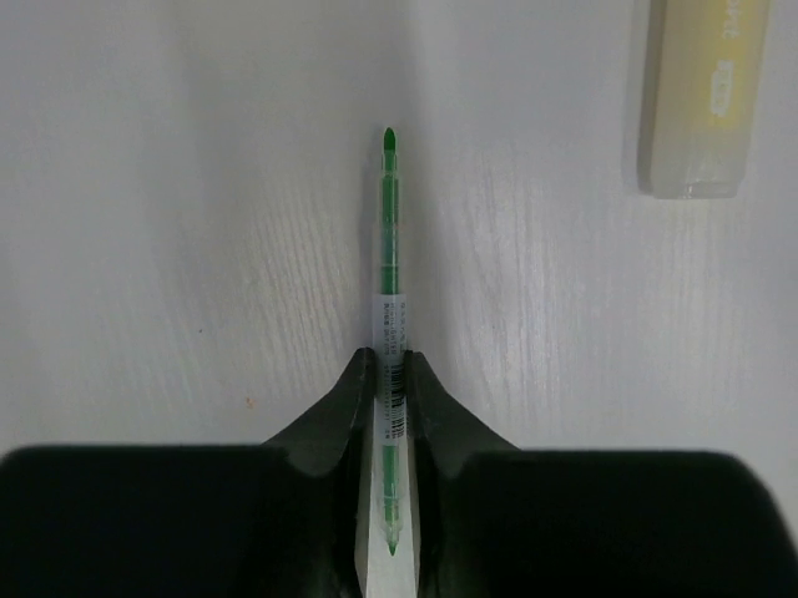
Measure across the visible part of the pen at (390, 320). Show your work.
Physical size ≈ 13.6 cm
Endpoints: (390, 128), (390, 551)
Size in pixels = 551 − 128 = 423 px
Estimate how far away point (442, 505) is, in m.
0.05
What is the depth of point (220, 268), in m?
0.14
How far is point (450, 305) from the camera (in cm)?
14.6
